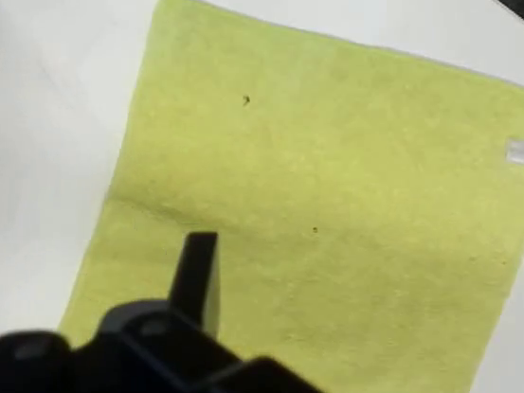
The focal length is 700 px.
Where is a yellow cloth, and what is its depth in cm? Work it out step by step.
Location: (313, 145)
Endpoints: (117, 166), (515, 272)
Size in the image = √((515 − 117)² + (272 − 166)²) = 412 px
Real size ≈ 31.2 cm
Distance from the camera = focal length × real size / size in the image = 700 × 31.2 / 412 = 53.0 cm
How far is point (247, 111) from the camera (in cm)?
50.1
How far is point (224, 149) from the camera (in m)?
0.51
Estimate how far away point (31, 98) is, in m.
0.49
